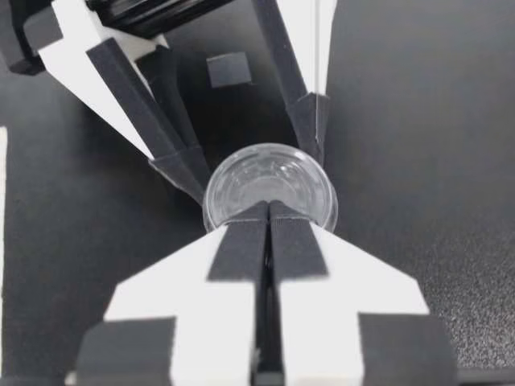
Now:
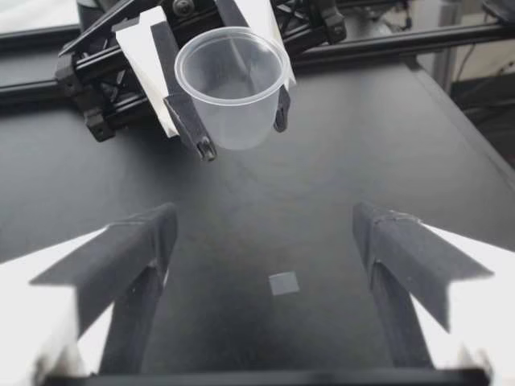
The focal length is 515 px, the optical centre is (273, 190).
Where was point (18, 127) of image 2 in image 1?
out of view
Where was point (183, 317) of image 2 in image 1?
[74, 116]
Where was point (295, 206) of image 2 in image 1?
out of view
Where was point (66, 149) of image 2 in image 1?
out of view
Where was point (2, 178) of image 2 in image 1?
out of view
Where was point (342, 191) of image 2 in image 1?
out of view
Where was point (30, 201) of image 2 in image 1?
out of view
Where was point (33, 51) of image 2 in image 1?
out of view
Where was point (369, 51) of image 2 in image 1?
out of view
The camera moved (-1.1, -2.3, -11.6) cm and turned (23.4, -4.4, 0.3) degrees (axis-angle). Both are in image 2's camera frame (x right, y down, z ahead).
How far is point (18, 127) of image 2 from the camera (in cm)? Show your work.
Match in image 1: out of view, so can't triangulate
Depth ≈ 55.6 cm
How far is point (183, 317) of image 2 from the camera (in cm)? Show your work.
Match in image 1: (74, 116)
Lens distortion: small
Corrected for the turn = (74, 116) rotated by (-23.4, 4.4, -0.3) degrees = (114, 330)
Disparity in x = 114 - 183 = -69 px
Pixels from centre = 114 - 273 = -159 px
Depth = (focal length * move right - pixels from centre * move ahead) / disparity = (515 * (-1.1) - (-159) * (-11.6)) / (-69) = (-566.5 - 1844.4) / (-69) = -2410.9 / (-69) = 34.9 cm
